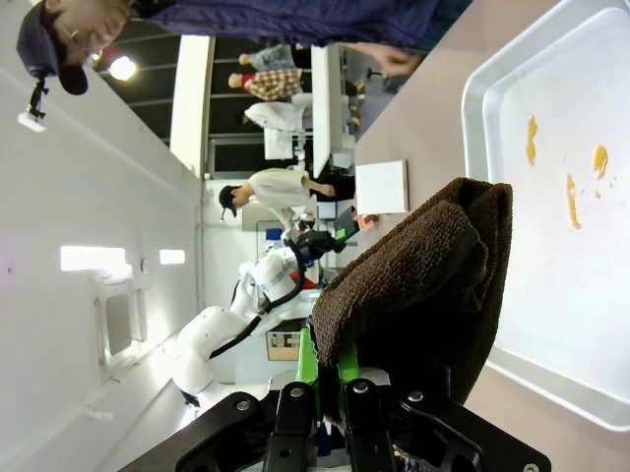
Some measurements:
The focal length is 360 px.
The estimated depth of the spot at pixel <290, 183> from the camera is 2.61 m.
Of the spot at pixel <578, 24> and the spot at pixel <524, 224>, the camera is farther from the spot at pixel <524, 224>.
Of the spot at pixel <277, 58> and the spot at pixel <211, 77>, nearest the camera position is the spot at pixel <277, 58>.
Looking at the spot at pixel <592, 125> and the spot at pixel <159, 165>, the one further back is the spot at pixel <159, 165>.
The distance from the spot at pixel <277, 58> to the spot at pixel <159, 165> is 2.11 m.
